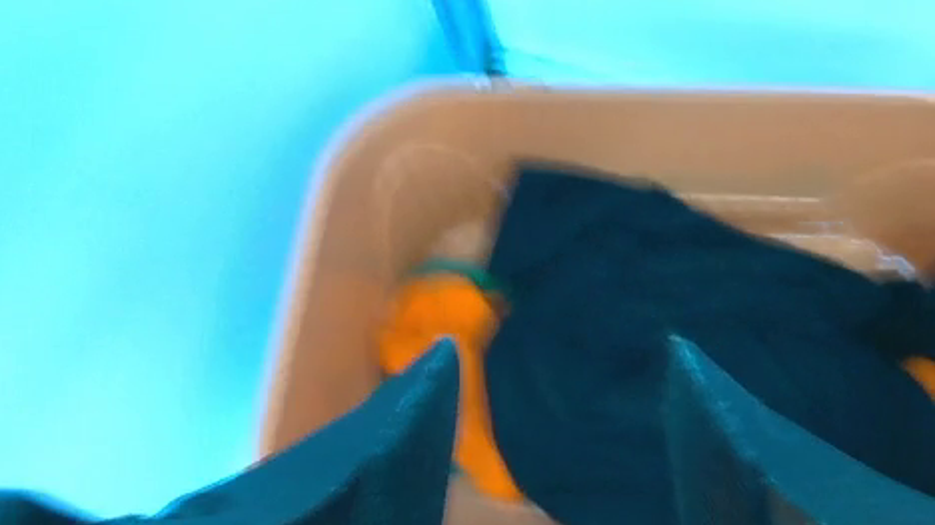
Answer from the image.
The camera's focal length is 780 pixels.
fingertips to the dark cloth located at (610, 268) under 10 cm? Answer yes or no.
no
